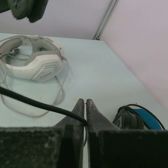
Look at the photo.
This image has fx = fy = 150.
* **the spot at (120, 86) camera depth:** 645 millimeters
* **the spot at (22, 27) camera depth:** 694 millimeters
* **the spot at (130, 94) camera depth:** 631 millimeters
